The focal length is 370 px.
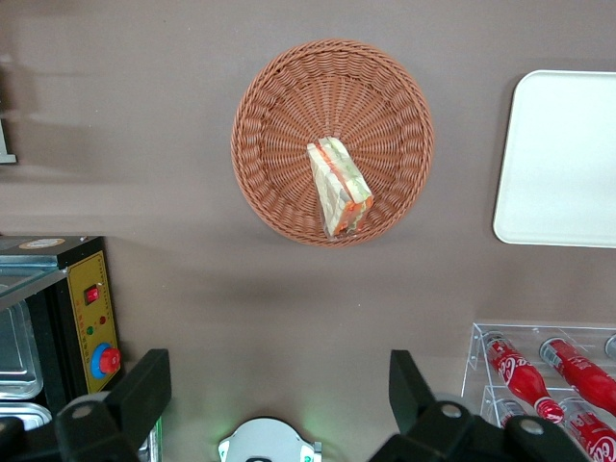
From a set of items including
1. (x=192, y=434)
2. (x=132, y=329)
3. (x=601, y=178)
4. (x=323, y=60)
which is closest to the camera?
(x=323, y=60)

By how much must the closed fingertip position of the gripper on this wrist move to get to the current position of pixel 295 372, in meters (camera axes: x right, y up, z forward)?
(-0.017, -0.205, 0.537)

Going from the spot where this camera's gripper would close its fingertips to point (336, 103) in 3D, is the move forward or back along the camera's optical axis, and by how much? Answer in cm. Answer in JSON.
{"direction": "forward", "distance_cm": 40.5}

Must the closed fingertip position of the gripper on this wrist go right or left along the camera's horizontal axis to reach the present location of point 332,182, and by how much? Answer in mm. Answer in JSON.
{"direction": "right", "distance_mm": 41}

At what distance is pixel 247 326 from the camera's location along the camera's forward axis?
2.228 feet

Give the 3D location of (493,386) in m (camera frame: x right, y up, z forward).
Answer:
(0.299, -0.246, 0.607)

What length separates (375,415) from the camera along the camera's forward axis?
0.72 meters

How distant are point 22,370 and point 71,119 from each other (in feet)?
1.35

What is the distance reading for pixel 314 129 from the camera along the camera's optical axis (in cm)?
57.8

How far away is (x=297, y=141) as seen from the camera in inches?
22.95

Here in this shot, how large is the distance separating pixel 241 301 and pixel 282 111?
33.3 cm

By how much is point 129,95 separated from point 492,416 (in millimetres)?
777

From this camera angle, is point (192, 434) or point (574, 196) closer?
point (574, 196)

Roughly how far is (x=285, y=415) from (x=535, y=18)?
2.569 feet

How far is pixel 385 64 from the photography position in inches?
20.26

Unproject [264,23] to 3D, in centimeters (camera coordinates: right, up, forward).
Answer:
(-6.9, 31.4, 54.8)

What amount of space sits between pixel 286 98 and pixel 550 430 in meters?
0.55

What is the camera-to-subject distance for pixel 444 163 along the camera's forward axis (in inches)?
23.27

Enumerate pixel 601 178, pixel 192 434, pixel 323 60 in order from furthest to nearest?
pixel 192 434
pixel 601 178
pixel 323 60

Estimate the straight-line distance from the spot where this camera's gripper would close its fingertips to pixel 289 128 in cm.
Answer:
47.0

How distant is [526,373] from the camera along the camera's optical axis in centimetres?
54.6

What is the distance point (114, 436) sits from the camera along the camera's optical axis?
89mm

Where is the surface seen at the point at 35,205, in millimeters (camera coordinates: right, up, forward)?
(-471, 52, 633)

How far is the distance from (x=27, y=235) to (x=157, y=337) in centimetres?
28.6

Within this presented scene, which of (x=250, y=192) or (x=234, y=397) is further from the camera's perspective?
(x=234, y=397)

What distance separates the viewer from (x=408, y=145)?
56.8 centimetres

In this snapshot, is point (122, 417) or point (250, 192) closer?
point (122, 417)
